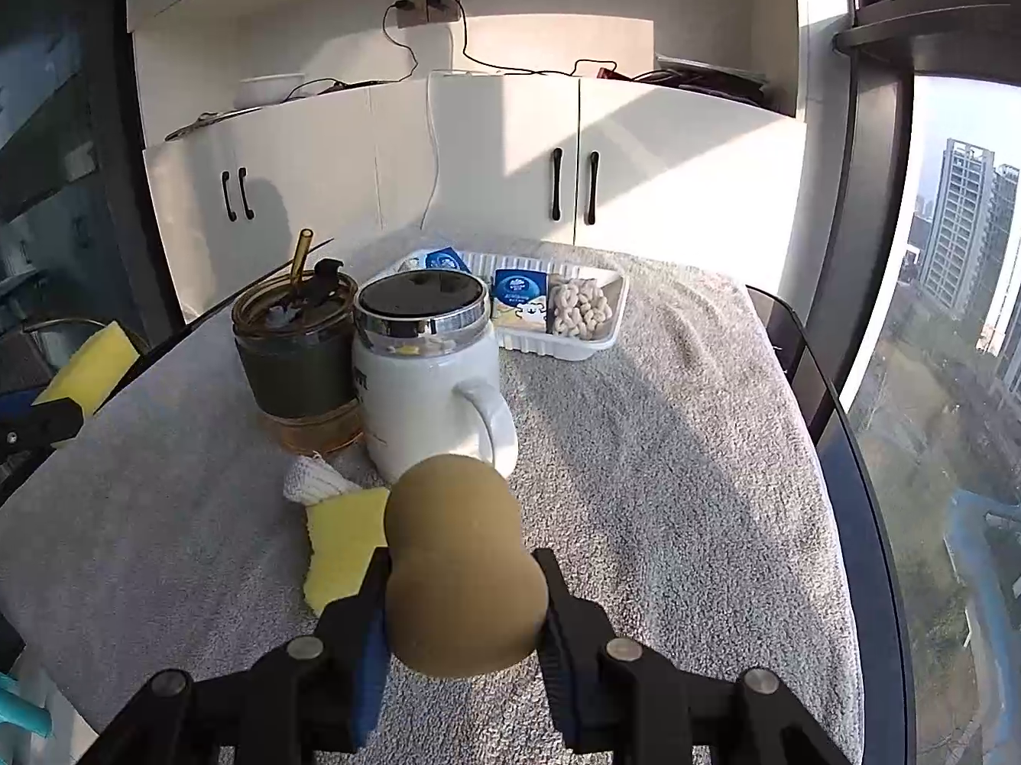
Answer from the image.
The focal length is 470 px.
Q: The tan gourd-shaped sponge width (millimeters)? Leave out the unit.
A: 31
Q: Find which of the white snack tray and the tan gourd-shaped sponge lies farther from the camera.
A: white snack tray
